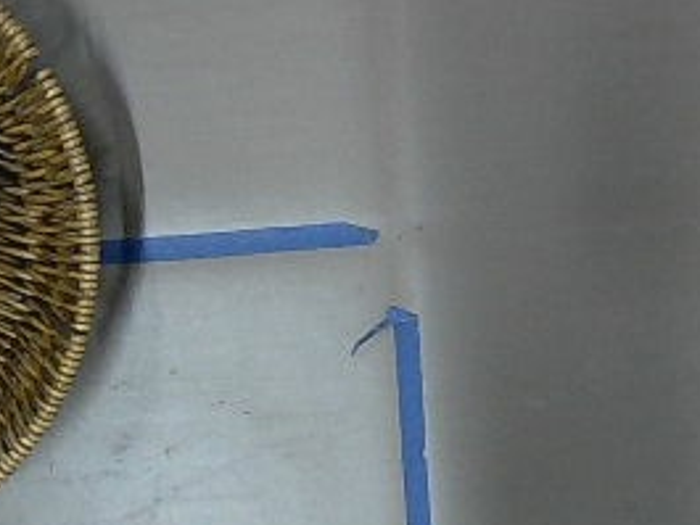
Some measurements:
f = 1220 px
**Question:** Estimate depth: the point at (x=326, y=199).
(A) 49.3 cm (B) 25.1 cm
**Answer:** (A) 49.3 cm

**Question:** Not the pixel distance, the real one: how far is the point at (x=85, y=185) from the point at (x=326, y=199)?
(A) 4.8 cm (B) 9.4 cm
**Answer:** (B) 9.4 cm

**Question:** distance from camera to the point at (x=85, y=185)?
(A) 94.2 cm (B) 23.0 cm (C) 191.0 cm (D) 46.5 cm
**Answer:** (D) 46.5 cm

**Question:** Looking at this photo, what's the depth of the point at (x=357, y=38)?
(A) 28.5 cm (B) 48.8 cm
**Answer:** (B) 48.8 cm

**Question:** Please report the distance between the lens and the point at (x=587, y=418).
(A) 49.2 cm (B) 29.7 cm
**Answer:** (A) 49.2 cm

**Question:** What's the range from the camera to the point at (x=357, y=149)?
(A) 49.1 cm (B) 76.9 cm (C) 31.4 cm (D) 20.1 cm
**Answer:** (A) 49.1 cm

**Question:** What's the camera depth reading for the point at (x=603, y=412)?
(A) 87.6 cm (B) 49.2 cm (C) 156.3 cm
**Answer:** (B) 49.2 cm

**Question:** What's the depth of the point at (x=9, y=17) in this frame?
(A) 45.9 cm (B) 30.3 cm (C) 20.0 cm
**Answer:** (A) 45.9 cm

